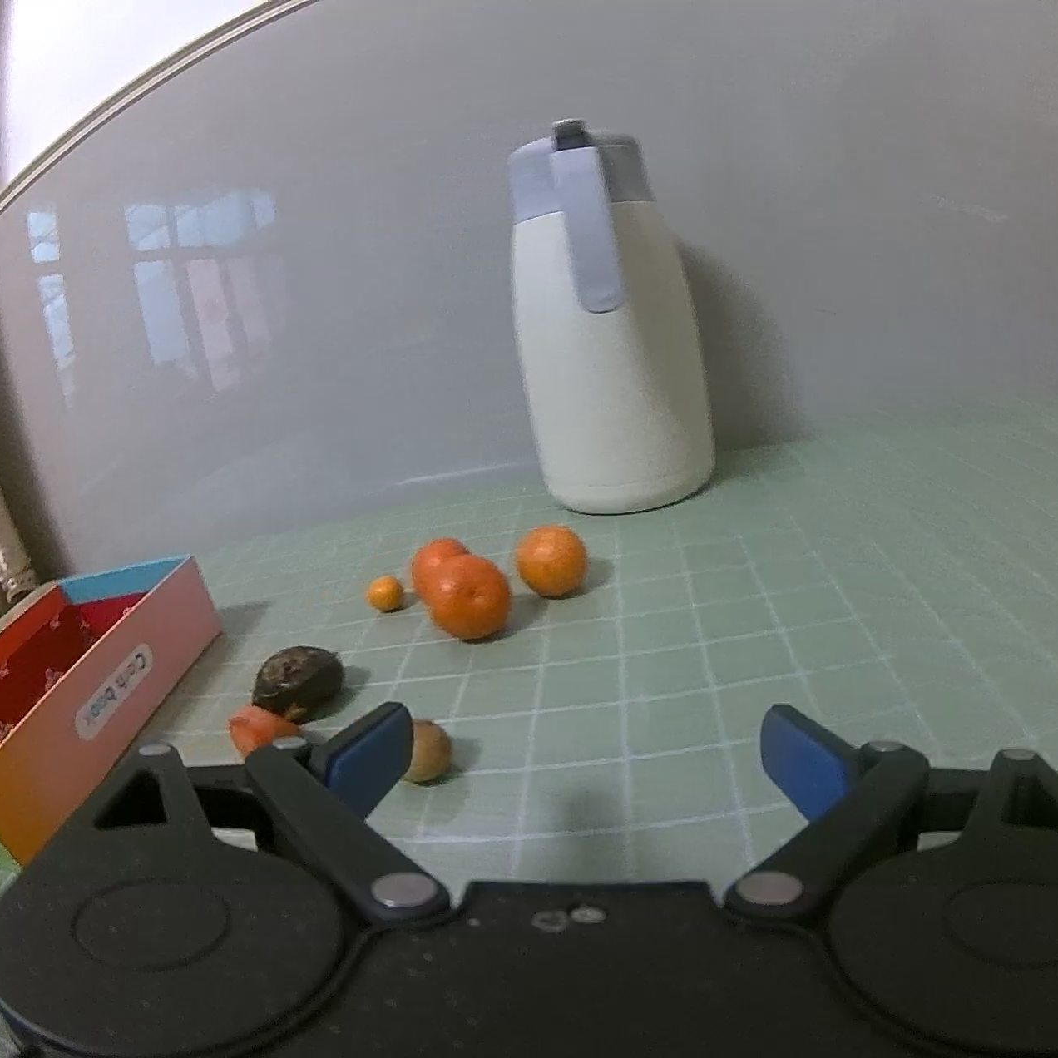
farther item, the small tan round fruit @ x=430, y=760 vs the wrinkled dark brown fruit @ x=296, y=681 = wrinkled dark brown fruit
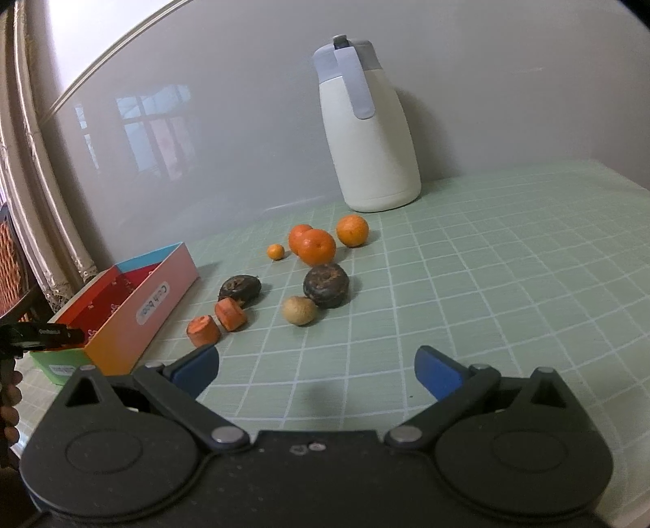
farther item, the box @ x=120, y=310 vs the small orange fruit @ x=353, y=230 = small orange fruit
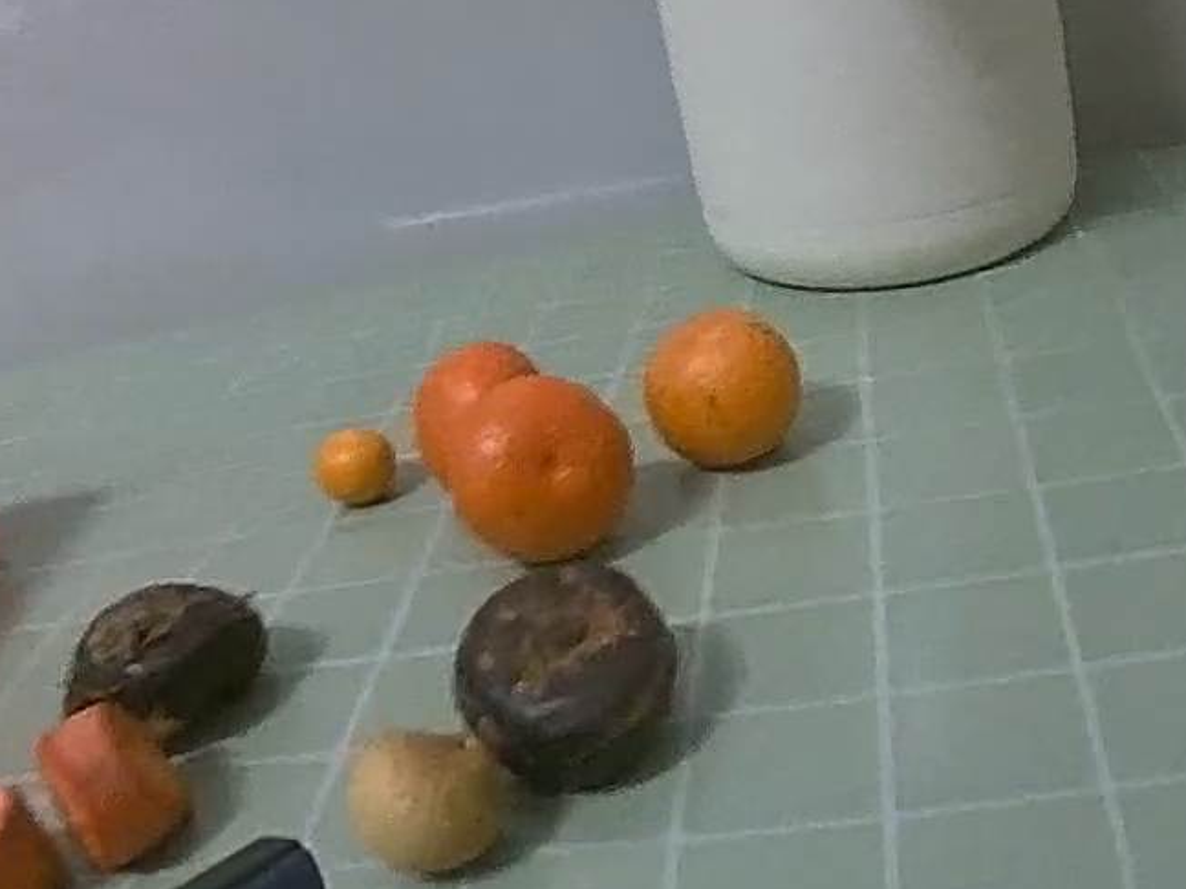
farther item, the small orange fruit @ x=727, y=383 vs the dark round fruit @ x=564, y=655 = small orange fruit
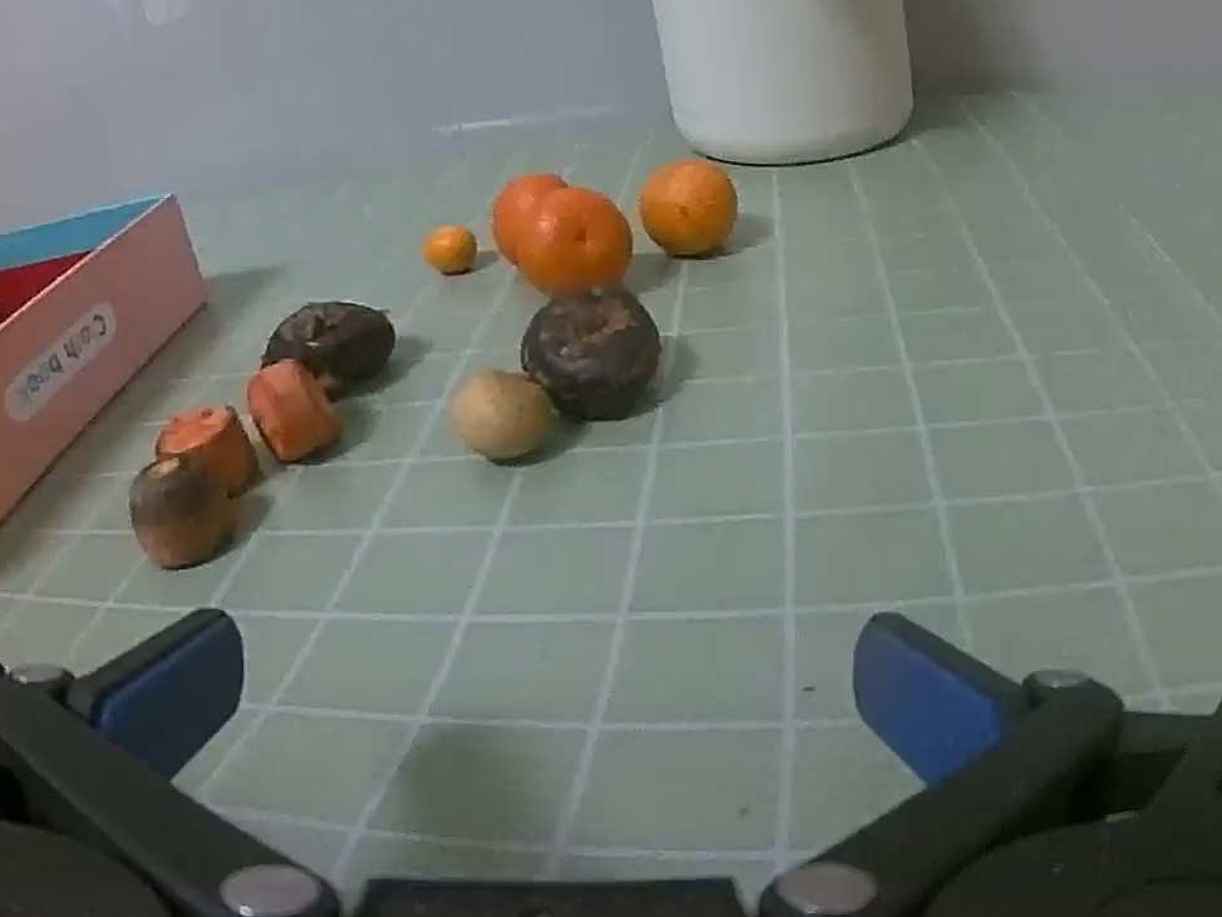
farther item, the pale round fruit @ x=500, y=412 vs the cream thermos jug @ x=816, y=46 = cream thermos jug
